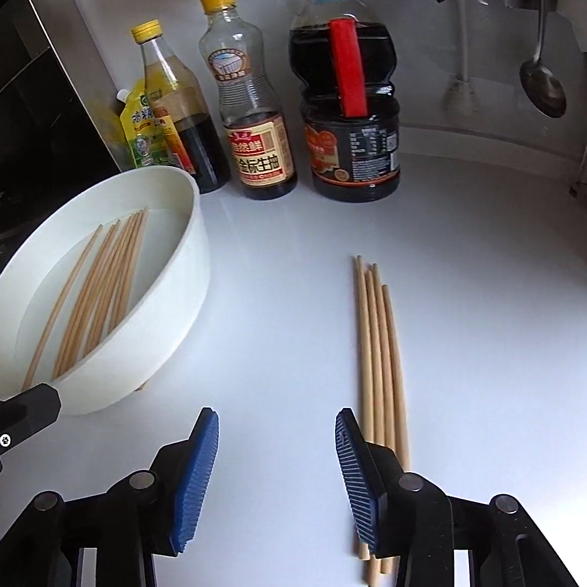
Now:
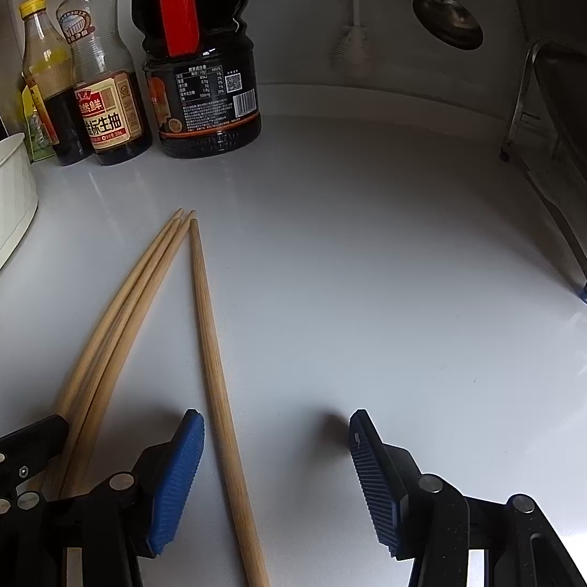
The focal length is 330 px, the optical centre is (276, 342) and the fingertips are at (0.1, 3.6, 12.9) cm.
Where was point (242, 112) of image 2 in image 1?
[394, 166]
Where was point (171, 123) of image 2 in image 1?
[338, 172]
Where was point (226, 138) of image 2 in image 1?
[380, 188]
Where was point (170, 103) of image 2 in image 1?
[340, 156]
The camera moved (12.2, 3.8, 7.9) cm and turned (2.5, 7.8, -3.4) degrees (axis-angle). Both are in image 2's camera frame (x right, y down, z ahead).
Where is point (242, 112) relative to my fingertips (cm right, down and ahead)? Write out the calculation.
In image 1: (394, 166)
Lens distortion: too large to triangulate
Estimated depth ≈ 23.7 cm
Right of the camera ≈ -3.0 cm
Down from the camera ≈ -20.2 cm
From the fingertips = (right, down, depth) - fingertips = (-3.0, -20.2, 23.7) - (0.1, 3.6, 12.9) = (-3.1, -23.8, 10.8) cm
Between the fingers? no
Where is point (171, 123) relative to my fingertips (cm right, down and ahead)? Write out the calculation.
In image 1: (338, 172)
Lens distortion: too large to triangulate
Estimated depth ≈ 23.2 cm
Right of the camera ≈ -9.2 cm
Down from the camera ≈ -19.3 cm
From the fingertips = (right, down, depth) - fingertips = (-9.2, -19.3, 23.2) - (0.1, 3.6, 12.9) = (-9.3, -22.9, 10.3) cm
Between the fingers? no
